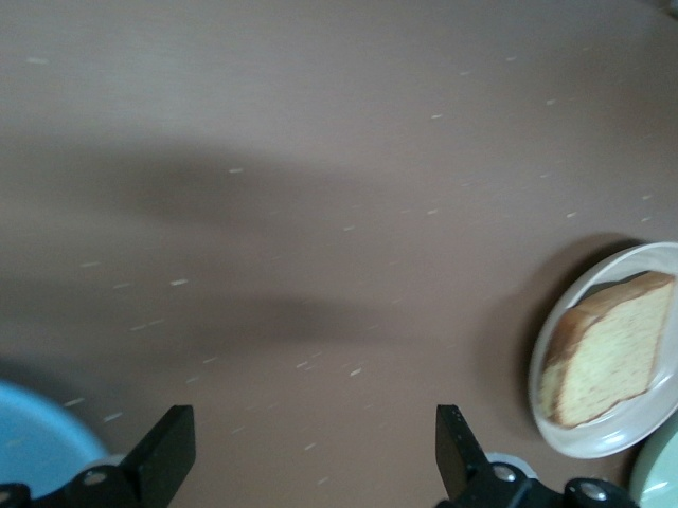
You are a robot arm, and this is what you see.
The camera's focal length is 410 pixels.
Operator: In the direction the gripper is pointing, how far off is the slice at column 604, row 348? No need to be exact. Don't use digits.
Robot: five inches
Operator: how far ahead of the gripper tips is the blue plate at column 48, row 447 along its axis
No need to be exact. Don't use digits.
Robot: two inches
Operator: Sideways distance, fingertips to the slice at column 604, row 348? No need to be exact. Don't use digits.
Robot: eight inches to the right
Operator: Can you see if the blue plate at column 48, row 447 is left of the fingertips? (yes/no)
Robot: yes
Operator: Looking at the wrist camera feed, what's the up/down separation between the blue plate at column 48, row 447 and the gripper's pointing line? No need to be exact. Don't use digits.
Robot: two inches down
